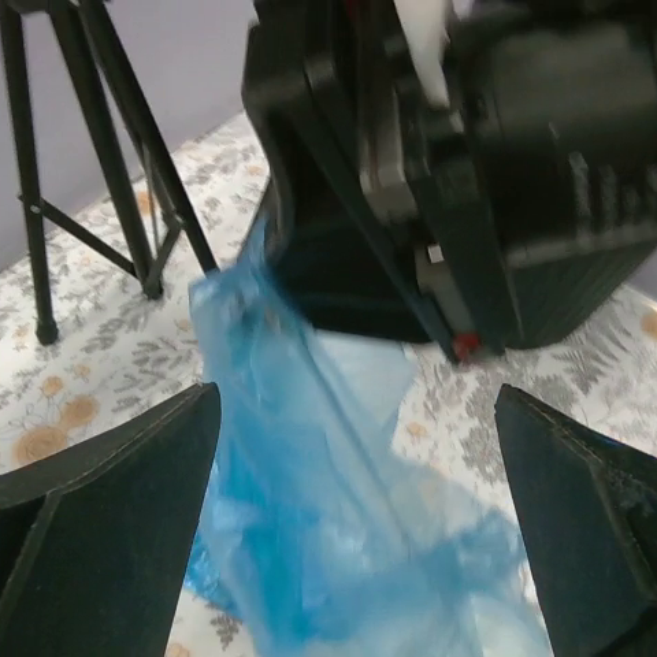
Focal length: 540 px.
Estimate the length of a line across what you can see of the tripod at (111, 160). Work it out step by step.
Actual size ~ 10.5 cm
Edge pixels: (18, 172), (168, 153)
Size in pixels = sqrt((168 - 18)**2 + (172 - 153)**2) = 151 px
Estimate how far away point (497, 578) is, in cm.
42.8
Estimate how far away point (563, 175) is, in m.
0.100
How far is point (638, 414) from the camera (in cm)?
52.8
